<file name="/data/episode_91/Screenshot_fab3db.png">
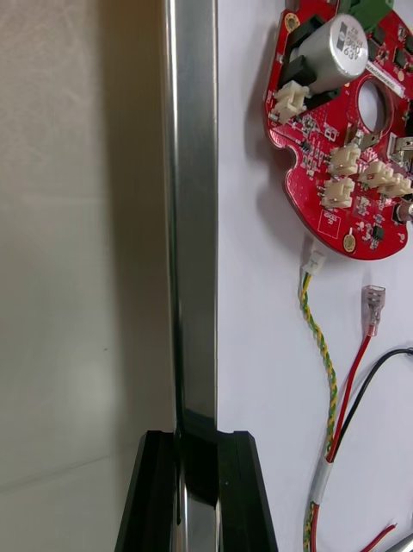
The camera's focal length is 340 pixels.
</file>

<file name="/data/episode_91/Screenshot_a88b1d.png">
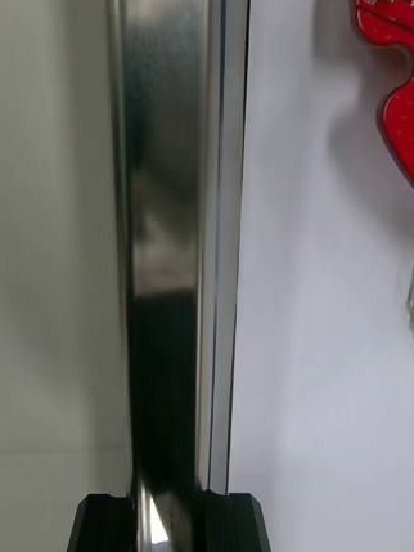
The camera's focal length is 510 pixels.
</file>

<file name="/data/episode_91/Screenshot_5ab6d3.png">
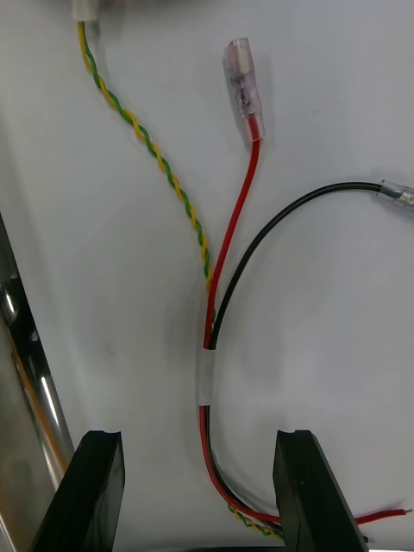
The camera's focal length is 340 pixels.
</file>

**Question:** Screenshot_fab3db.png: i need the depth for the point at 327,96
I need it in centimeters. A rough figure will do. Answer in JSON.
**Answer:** {"result_cm": 12}

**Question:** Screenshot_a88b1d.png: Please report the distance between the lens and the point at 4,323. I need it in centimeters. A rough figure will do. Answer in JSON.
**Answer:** {"result_cm": 11}

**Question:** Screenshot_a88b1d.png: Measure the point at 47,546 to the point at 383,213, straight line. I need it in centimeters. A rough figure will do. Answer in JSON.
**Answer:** {"result_cm": 12}

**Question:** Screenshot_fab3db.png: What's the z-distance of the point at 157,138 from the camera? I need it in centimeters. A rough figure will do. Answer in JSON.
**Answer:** {"result_cm": 11}

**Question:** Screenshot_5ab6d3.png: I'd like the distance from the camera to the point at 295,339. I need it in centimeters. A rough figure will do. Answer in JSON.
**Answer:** {"result_cm": 11}

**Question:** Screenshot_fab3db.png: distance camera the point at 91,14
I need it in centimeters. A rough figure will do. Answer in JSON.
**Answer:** {"result_cm": 9}

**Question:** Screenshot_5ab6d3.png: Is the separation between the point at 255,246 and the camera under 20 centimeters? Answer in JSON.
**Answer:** {"result": true}

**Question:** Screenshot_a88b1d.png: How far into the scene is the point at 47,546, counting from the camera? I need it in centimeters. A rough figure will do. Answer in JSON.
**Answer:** {"result_cm": 13}

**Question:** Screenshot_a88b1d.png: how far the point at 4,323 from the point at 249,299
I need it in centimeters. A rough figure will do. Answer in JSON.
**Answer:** {"result_cm": 5}

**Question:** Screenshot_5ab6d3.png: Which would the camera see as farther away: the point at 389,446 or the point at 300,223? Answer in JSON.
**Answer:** {"result": "point at 389,446"}

